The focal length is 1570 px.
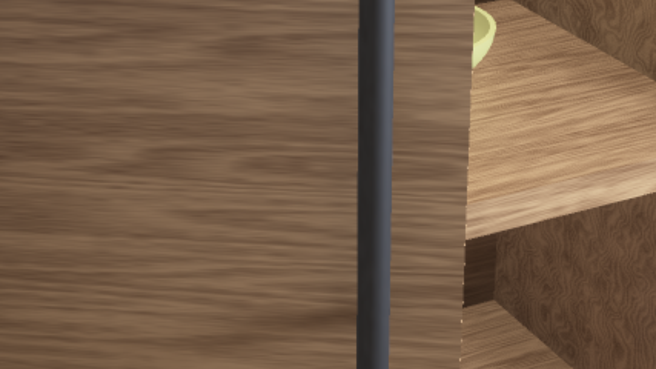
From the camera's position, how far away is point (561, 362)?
37.45 inches

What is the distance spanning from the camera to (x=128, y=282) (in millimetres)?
562

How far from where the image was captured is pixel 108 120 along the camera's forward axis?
53.3 centimetres

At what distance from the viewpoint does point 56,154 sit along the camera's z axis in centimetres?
54.2

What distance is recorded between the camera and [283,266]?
55.3cm

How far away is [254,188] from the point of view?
540 mm
